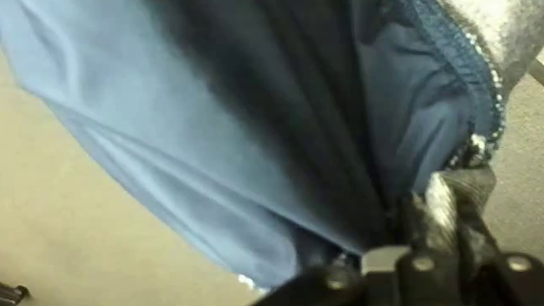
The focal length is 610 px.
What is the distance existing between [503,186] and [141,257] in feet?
5.347

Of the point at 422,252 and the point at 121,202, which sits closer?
the point at 422,252

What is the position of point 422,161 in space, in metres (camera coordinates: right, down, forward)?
(0.039, 0.002, 0.158)

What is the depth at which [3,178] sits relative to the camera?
2.757 meters

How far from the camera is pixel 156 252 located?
2567mm

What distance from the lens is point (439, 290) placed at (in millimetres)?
115

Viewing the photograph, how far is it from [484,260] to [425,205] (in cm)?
2.8

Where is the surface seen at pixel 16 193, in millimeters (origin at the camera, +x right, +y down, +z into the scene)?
(-1115, 179, 2790)

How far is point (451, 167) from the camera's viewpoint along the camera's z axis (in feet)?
0.510

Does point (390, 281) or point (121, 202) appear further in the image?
point (121, 202)

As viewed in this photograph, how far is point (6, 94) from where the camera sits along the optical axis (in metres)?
2.338

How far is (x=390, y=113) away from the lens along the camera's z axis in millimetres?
162

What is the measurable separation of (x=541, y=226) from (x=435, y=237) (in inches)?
61.50

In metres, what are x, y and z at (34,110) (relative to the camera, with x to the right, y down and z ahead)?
(-0.862, -0.154, 2.325)

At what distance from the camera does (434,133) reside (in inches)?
6.29

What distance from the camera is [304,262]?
14.5cm

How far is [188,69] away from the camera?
0.141 meters

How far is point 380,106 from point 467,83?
0.085ft

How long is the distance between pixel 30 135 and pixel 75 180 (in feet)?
0.775
